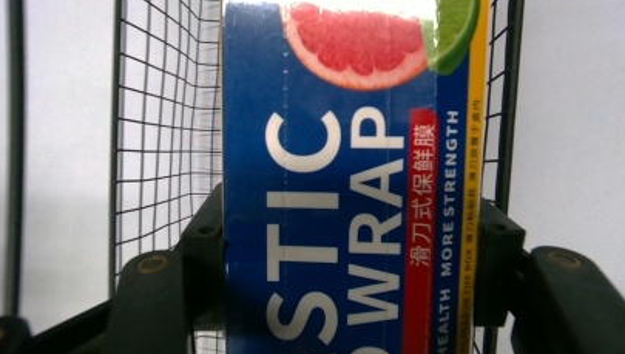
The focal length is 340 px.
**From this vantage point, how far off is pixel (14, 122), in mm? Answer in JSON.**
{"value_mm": 238}

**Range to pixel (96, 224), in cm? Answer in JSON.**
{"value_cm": 22.9}

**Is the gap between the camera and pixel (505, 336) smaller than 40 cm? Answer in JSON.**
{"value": true}

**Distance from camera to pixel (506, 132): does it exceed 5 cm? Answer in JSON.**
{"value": true}

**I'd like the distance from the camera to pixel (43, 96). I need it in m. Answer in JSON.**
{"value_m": 0.232}

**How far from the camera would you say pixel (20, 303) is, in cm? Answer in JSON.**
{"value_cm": 24.4}

